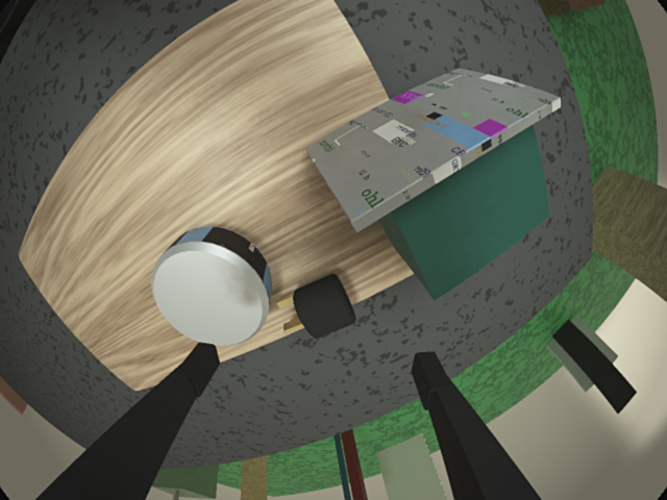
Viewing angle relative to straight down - 27 degrees
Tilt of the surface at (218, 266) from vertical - 90 degrees
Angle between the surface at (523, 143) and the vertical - 90 degrees
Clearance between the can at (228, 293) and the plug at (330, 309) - 0.2 in
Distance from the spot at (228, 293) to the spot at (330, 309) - 2.6 in
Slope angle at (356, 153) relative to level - 72 degrees
